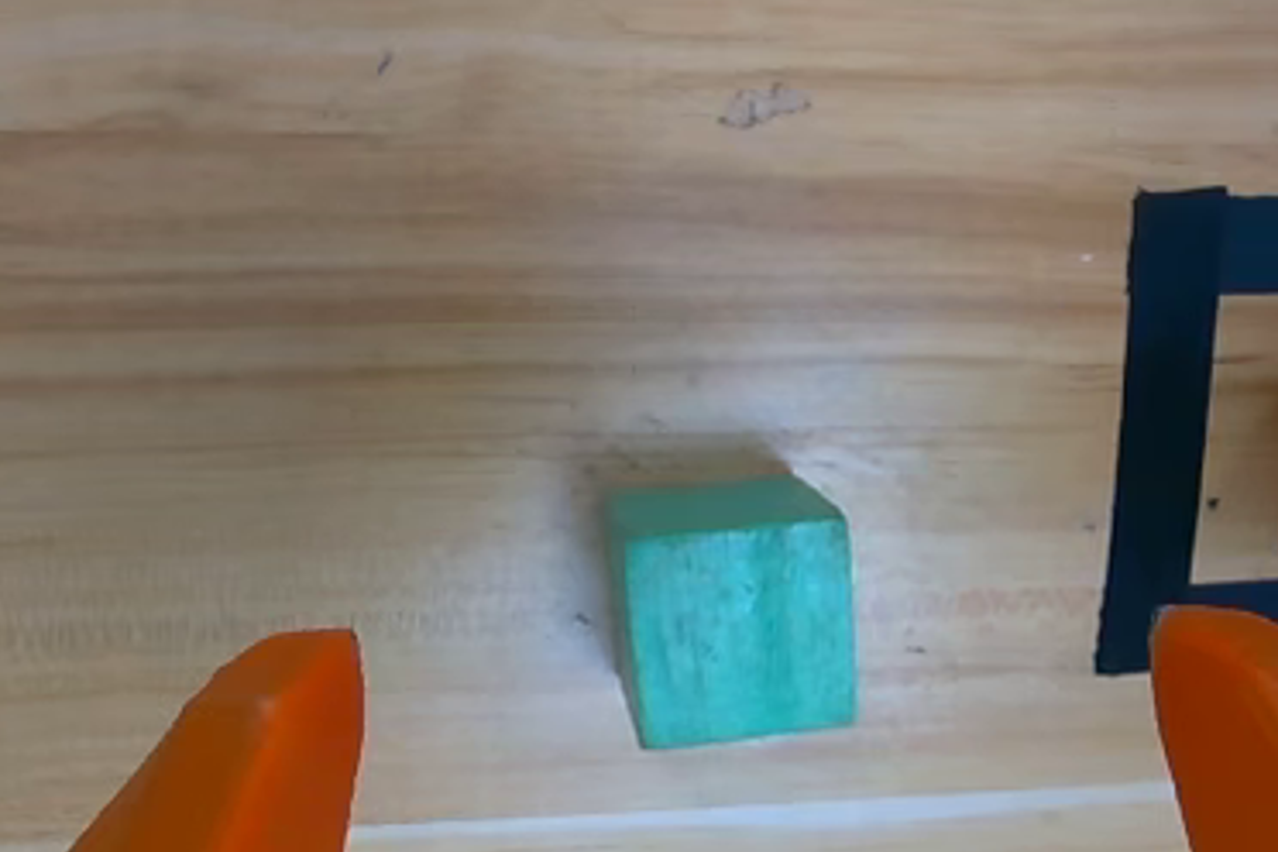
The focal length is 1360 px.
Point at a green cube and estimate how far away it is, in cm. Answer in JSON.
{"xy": [733, 609], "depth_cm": 24.3}
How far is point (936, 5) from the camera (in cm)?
25.8
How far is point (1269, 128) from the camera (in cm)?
27.3
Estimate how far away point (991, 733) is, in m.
0.30
